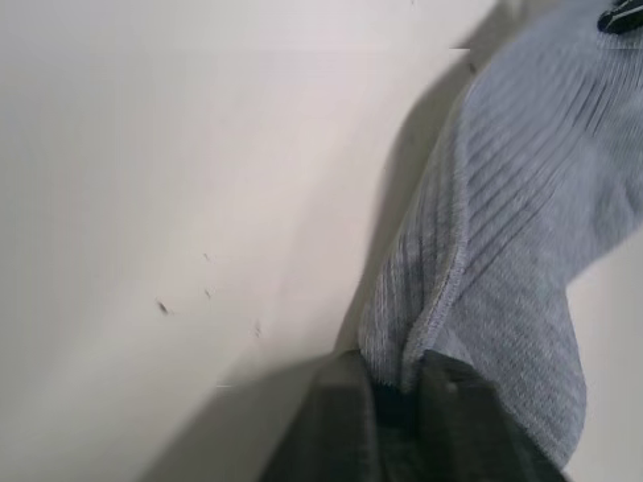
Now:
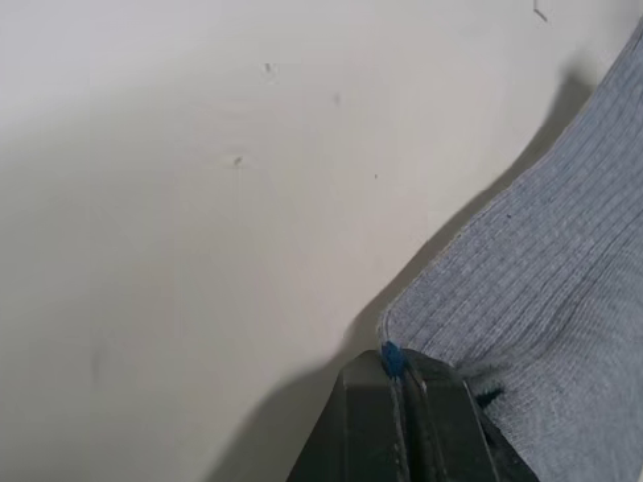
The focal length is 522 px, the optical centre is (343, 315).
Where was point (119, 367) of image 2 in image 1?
out of view
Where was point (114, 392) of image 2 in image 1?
out of view
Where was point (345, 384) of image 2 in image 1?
on the gripper
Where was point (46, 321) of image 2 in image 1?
out of view
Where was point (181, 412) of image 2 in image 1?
out of view
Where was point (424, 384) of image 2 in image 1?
on the gripper
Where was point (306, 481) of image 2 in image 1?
on the gripper
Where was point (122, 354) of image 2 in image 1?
out of view
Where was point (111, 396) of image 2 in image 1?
out of view
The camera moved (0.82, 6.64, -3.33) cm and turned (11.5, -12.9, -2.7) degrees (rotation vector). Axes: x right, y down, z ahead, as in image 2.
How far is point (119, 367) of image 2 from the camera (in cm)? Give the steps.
Match in image 1: out of view, so can't triangulate
Depth ≈ 8.9 cm
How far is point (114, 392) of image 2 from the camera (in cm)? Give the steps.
Match in image 1: out of view, so can't triangulate
Depth ≈ 8.7 cm
